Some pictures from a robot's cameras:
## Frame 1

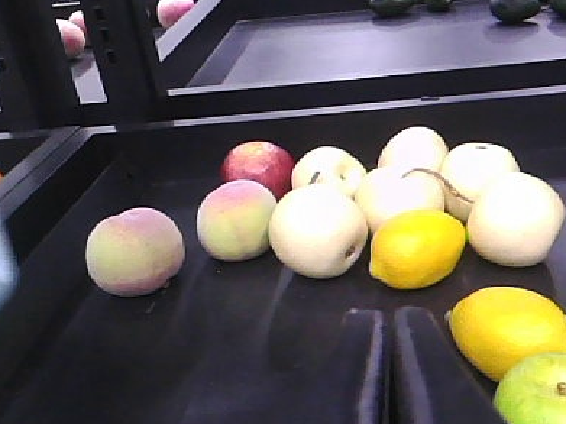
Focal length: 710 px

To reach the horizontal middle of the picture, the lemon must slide left.
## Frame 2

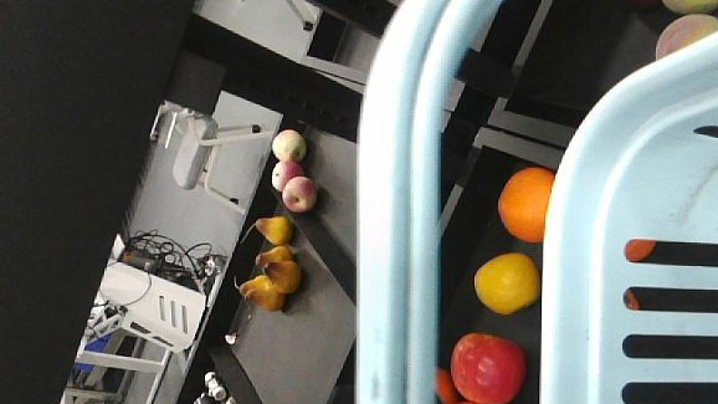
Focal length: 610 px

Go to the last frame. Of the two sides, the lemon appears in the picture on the right.
